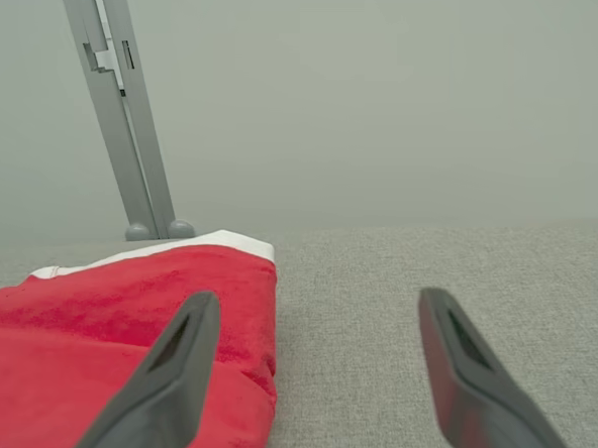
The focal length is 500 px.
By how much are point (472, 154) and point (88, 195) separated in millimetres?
574

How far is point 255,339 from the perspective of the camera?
0.24 metres

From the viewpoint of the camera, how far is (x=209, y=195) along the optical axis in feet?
2.50

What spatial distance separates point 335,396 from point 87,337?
0.13 meters

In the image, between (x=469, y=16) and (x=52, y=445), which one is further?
(x=469, y=16)

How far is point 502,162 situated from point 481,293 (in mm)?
463

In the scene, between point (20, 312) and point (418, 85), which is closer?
point (20, 312)

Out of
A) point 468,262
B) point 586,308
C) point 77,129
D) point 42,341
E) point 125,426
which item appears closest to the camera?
point 125,426

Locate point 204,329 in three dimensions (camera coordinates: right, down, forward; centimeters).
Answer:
(-1.9, 2.1, 9.7)

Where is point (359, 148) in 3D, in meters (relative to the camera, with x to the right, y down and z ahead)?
(0.086, -0.106, 0.728)

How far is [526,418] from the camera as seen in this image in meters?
0.07

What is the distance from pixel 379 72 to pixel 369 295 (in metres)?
0.43

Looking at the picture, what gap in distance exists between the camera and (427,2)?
64.5cm

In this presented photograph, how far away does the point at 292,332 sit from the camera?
0.989ft

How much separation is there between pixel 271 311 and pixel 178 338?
17.4 cm

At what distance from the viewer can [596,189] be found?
2.484 ft

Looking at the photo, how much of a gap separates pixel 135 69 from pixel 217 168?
0.557 ft

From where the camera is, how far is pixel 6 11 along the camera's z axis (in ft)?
2.12

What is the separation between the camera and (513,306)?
1.038ft

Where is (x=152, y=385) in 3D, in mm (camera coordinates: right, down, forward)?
(-24, 27, 80)

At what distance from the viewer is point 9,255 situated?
443 millimetres

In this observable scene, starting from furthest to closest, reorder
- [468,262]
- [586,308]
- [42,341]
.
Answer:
[468,262]
[586,308]
[42,341]

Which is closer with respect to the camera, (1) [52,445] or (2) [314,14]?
(1) [52,445]
